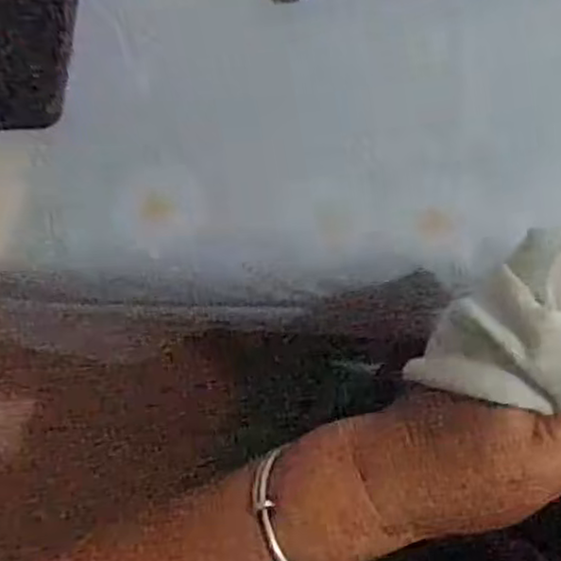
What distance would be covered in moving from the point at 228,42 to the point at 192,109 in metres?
0.041

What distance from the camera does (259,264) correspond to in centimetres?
35.5

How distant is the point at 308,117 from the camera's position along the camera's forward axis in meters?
0.382

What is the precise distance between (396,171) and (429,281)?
6.2 cm

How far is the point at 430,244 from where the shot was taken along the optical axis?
34.5 centimetres

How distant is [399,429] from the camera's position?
0.254 m

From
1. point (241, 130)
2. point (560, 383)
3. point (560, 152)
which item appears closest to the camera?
point (560, 383)

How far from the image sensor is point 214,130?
1.257 ft

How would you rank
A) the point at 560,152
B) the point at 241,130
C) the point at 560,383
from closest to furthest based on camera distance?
the point at 560,383, the point at 560,152, the point at 241,130

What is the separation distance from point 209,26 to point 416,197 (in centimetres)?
14.1

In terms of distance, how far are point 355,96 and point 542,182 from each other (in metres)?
0.106

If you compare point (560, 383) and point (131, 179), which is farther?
point (131, 179)

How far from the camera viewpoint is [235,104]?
1.269 feet

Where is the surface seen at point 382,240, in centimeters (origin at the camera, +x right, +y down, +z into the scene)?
(5.0, -1.9, 35.2)

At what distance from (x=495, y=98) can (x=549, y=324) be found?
7.11 inches

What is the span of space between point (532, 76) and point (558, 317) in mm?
187

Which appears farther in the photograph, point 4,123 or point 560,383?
point 4,123

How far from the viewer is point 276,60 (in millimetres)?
391

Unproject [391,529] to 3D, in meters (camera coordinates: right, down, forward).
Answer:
(0.039, 0.088, 0.248)

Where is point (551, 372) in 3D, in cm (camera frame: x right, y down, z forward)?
(8.4, 2.8, 21.5)

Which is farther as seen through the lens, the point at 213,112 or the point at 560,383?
the point at 213,112

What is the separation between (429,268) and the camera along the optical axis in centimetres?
34.0

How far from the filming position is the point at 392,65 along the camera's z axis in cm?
38.2
